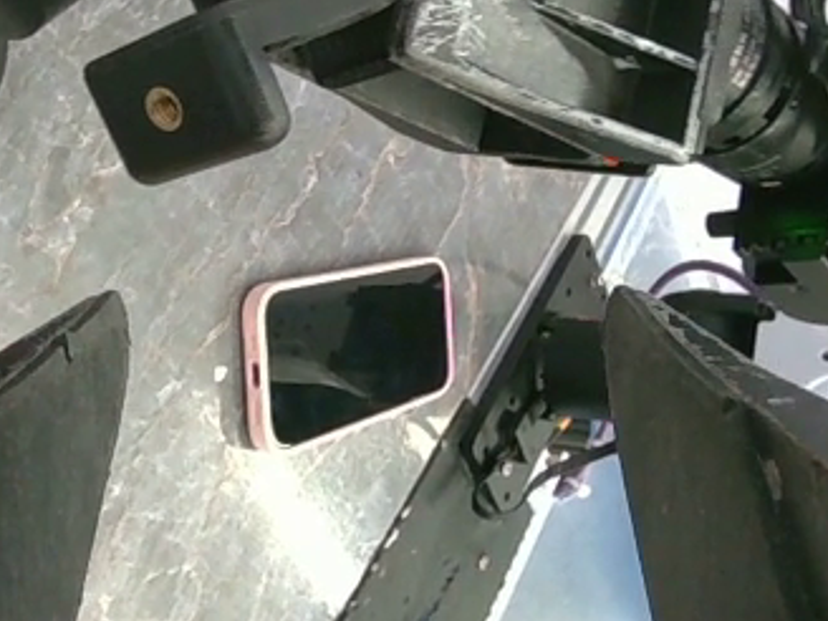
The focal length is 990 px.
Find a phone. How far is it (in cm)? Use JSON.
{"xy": [352, 347], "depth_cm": 47.3}
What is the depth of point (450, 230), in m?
0.57
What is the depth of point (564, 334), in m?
0.62
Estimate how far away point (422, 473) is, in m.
0.54
